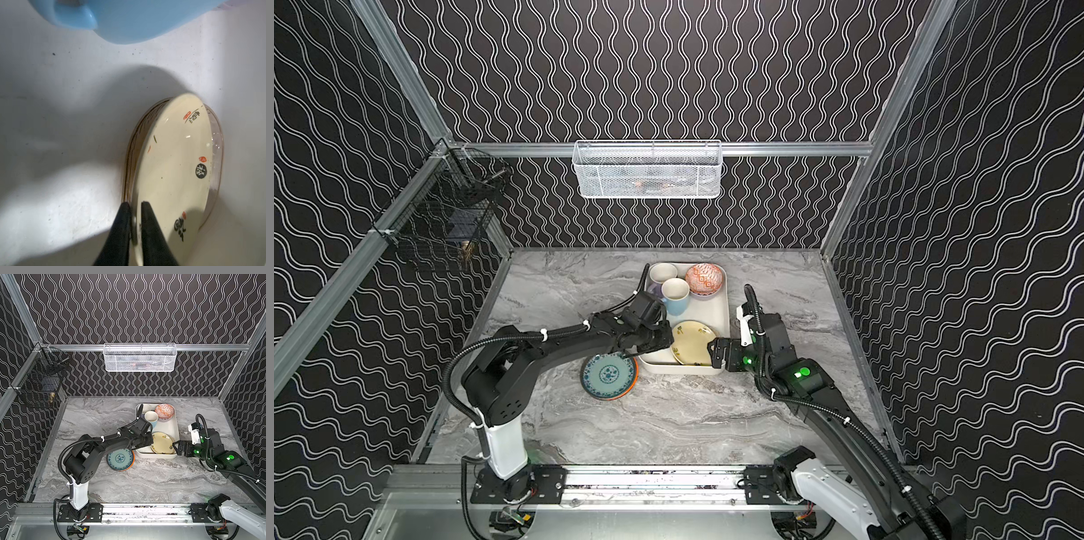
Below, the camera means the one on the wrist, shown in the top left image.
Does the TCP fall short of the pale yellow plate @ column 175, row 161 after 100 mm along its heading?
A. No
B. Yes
A. No
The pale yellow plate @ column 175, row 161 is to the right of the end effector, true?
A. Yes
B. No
A. Yes
